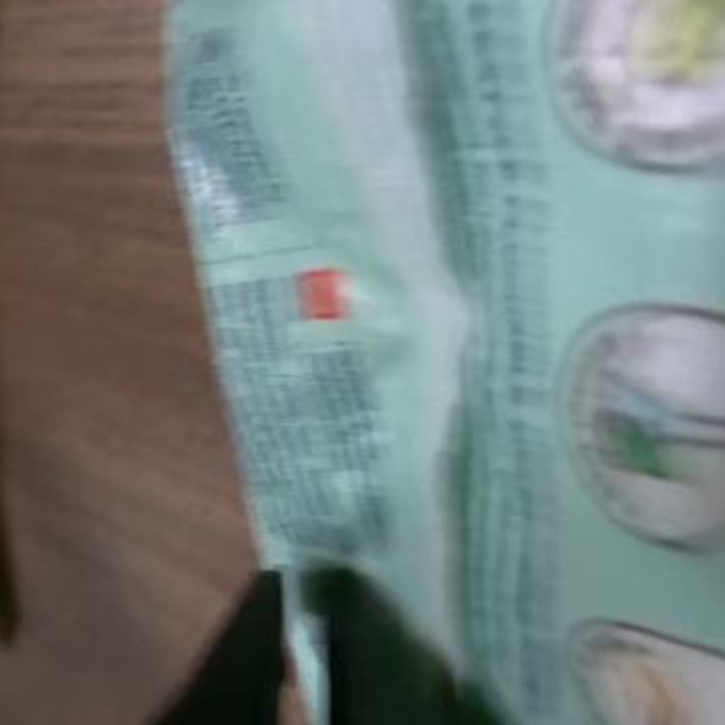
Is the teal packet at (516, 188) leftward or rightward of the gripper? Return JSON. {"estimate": "right"}
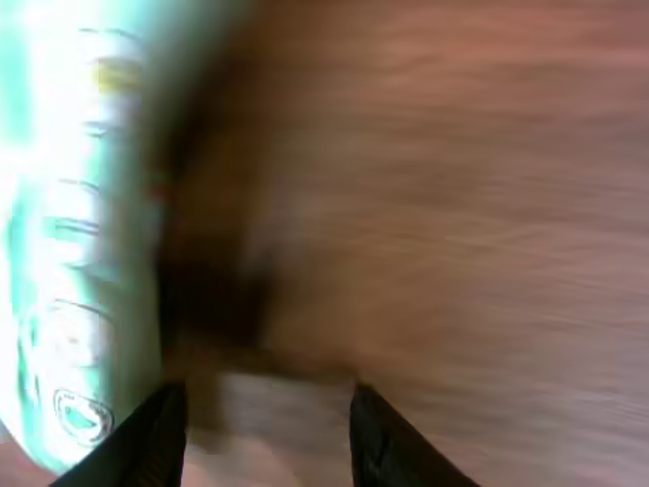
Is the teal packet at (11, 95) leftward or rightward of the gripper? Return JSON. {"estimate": "left"}
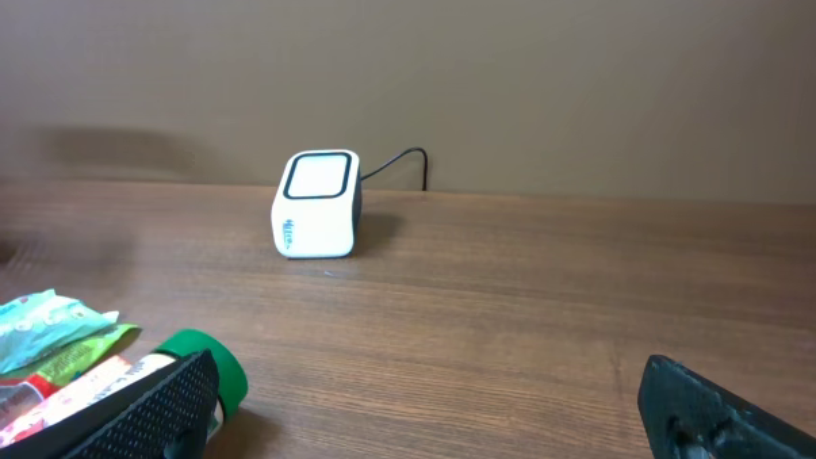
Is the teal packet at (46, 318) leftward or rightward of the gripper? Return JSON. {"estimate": "left"}
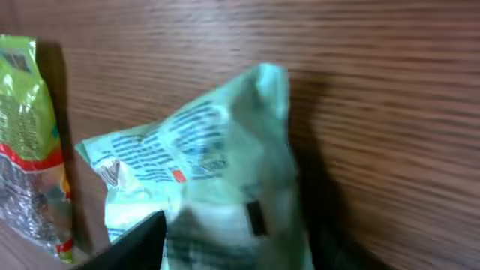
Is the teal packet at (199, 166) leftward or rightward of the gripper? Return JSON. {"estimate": "left"}
